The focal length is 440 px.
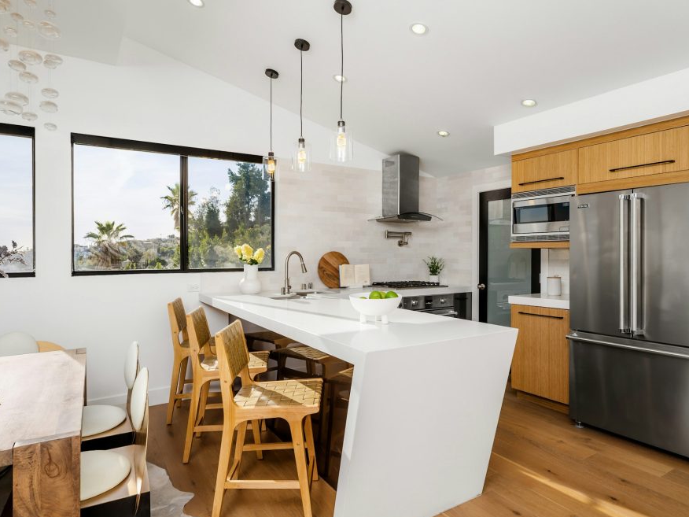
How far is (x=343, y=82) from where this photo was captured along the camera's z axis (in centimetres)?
359

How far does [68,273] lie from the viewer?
3401 millimetres

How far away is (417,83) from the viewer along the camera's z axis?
11.1 ft

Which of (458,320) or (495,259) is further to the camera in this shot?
(495,259)

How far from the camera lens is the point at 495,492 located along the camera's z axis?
2.28 meters

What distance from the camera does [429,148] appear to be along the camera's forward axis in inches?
180

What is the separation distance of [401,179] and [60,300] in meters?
3.33

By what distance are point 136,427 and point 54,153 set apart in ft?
8.48

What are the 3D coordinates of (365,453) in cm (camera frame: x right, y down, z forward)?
(8, 78, 177)

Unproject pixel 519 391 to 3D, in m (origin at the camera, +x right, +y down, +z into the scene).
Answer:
(1.51, 1.14, 3.78)

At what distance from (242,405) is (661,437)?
2.54 metres

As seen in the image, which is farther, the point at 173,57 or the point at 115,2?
the point at 173,57

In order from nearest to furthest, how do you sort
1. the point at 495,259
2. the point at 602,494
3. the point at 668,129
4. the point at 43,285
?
the point at 602,494
the point at 668,129
the point at 43,285
the point at 495,259

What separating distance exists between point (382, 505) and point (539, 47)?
2693 mm

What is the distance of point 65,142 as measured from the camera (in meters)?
3.37

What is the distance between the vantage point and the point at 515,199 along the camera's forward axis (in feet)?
12.2

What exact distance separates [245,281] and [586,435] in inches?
113

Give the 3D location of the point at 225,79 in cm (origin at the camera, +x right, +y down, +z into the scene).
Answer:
(-109, -164, 403)

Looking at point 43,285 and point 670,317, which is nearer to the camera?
point 670,317

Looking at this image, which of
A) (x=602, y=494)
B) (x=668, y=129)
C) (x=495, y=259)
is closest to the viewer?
(x=602, y=494)

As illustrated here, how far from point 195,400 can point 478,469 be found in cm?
165

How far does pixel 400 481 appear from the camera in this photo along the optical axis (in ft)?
6.32

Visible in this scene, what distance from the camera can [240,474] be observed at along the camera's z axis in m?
2.48
